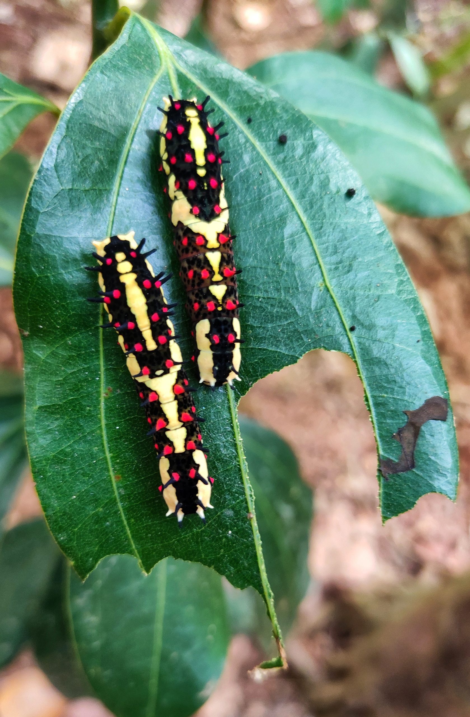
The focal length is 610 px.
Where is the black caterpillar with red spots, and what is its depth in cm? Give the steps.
Pixel: (203, 237)
Edge pixels: (183, 101), (224, 383)
Size in the image = sqrt((224 - 183)^2 + (383 - 101)^2) = 285 px
True size: about 3.8 cm
Depth = focal length * true size / size in the image = 610 * 3.8 / 285 = 8.1 cm
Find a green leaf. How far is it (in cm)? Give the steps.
Pixel: (280, 315)
Edge pixels: (194, 49), (276, 629)
Size in the image = sqrt((276 - 194)^2 + (629 - 49)^2) = 586 px
True size: about 7.6 cm
Depth = focal length * true size / size in the image = 610 * 7.6 / 586 = 7.9 cm
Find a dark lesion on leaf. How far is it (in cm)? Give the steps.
Pixel: (412, 434)
Edge pixels: (384, 477), (440, 396)
Size in the image = sqrt((440 - 384)^2 + (477 - 396)^2) = 98 px
True size: about 1.3 cm
Depth = focal length * true size / size in the image = 610 * 1.3 / 98 = 8.1 cm
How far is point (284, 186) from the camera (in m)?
0.083
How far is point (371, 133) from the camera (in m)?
0.109
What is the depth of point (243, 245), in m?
0.083
